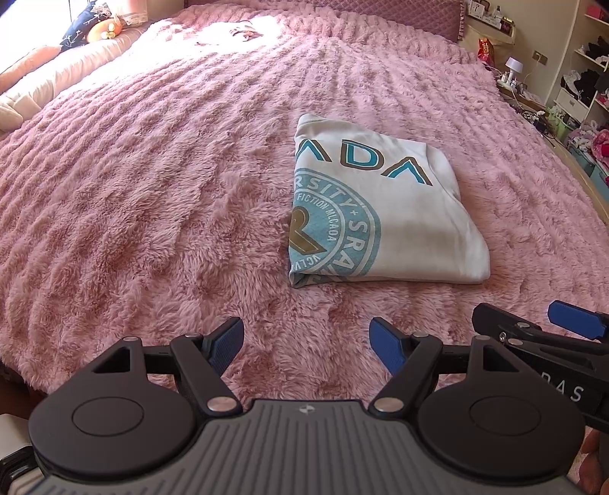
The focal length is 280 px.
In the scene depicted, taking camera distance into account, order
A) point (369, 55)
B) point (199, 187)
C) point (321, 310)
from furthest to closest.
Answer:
point (369, 55) → point (199, 187) → point (321, 310)

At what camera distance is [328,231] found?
0.31m

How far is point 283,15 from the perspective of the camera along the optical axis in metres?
1.27

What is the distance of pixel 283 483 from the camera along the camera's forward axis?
0.04 meters

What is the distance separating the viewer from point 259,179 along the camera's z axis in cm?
39.5

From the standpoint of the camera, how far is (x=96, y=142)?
43.6 cm

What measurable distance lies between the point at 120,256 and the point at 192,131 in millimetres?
281

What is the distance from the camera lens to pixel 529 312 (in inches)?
11.38

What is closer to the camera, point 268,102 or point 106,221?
point 106,221

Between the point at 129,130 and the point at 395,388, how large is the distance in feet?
2.03

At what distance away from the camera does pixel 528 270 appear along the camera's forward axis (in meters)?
0.33

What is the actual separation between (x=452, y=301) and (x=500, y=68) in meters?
2.14

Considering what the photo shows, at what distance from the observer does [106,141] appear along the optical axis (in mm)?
436

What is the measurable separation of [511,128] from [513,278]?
675 millimetres

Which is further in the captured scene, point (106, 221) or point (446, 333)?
point (106, 221)

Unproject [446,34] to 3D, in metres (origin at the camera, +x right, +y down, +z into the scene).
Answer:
(0.983, -1.539, 1.355)

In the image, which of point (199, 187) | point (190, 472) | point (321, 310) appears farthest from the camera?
point (199, 187)

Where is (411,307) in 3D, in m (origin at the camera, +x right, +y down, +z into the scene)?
(0.114, 0.058, 0.289)

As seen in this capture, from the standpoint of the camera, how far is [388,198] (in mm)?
344

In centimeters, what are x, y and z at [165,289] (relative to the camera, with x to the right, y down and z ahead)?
(-15.1, 3.8, 27.8)

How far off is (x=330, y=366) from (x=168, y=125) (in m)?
0.51

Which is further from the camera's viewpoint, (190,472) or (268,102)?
(268,102)

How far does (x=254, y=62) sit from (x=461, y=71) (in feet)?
3.33
